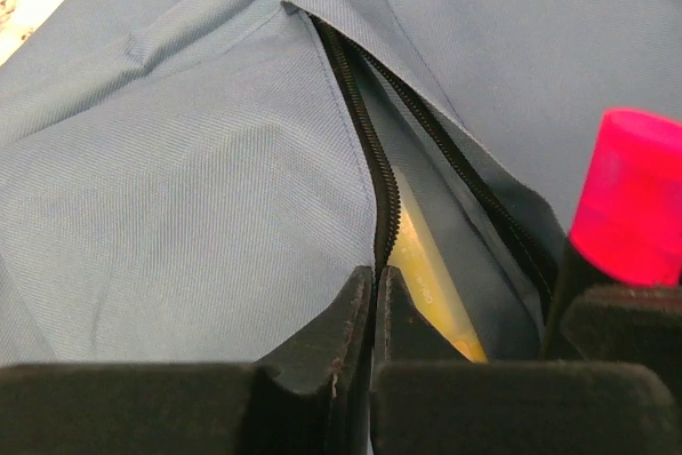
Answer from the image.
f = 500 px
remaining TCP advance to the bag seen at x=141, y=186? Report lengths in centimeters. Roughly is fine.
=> 4 cm forward.
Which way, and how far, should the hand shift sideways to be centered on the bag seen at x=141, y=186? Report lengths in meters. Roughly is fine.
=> 0.09 m left, more or less.
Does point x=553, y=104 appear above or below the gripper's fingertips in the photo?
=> In the photo, point x=553, y=104 is above the gripper's fingertips.
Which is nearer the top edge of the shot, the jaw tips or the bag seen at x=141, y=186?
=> The bag seen at x=141, y=186 is closer to the top edge than the jaw tips.
